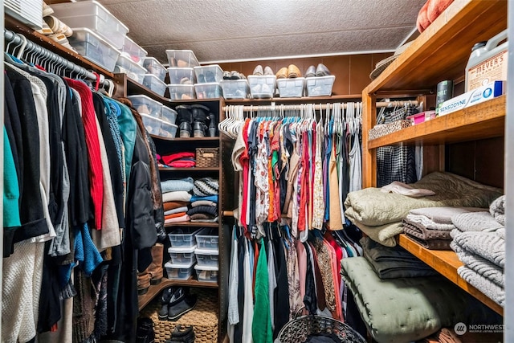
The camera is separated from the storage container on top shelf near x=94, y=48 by 1.45 meters.
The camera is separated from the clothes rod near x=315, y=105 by 1.97 meters.
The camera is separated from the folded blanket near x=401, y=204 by 1.05 meters.
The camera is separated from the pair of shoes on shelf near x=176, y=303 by 1.97 meters.
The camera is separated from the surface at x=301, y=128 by 1.81 meters.
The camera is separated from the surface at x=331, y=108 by 1.98 meters.
